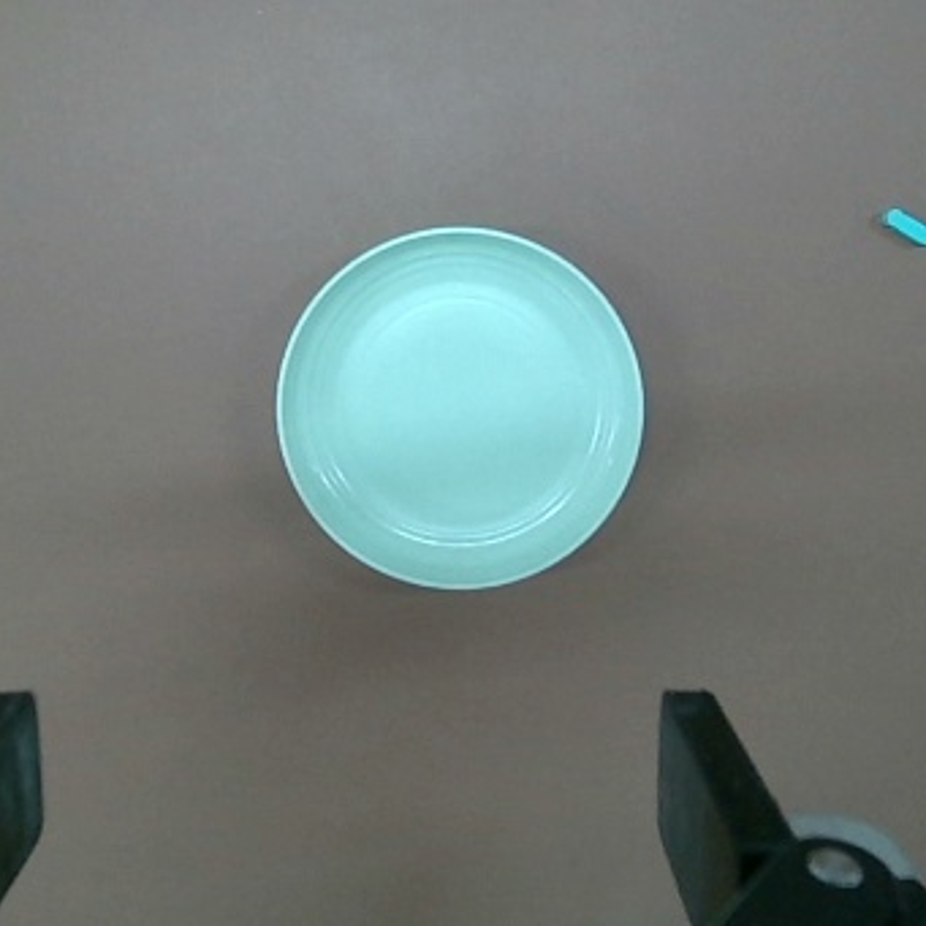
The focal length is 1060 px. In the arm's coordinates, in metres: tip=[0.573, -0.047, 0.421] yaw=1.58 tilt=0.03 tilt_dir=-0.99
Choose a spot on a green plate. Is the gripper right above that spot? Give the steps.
Green plate: at (460, 397)
Where the gripper would land: (421, 347)
Gap right in the image ≈ 0.021 m
Gap up in the image ≈ -0.028 m
Image right, in the arm's axes = (cos(yaw), sin(yaw)) = (cos(1.58), sin(1.58)) = (-0.009, 1.000)
Image up, in the arm's axes = (-sin(yaw), cos(yaw)) = (-1.000, -0.009)
Move = gap right × image right + gap up × image up = 0.021 × (-0.009, 1.000) + (-0.028) × (-1.000, -0.009) = (0.028, 0.021) m
Goal = tip + move = (0.573, -0.047) + (0.028, 0.021) = (0.601, -0.026) m
Length of the move = √(0.028² + 0.021²) = 0.035 m
Lined up (within 0.02 m)? 0.035 ≥ 0.02, so no
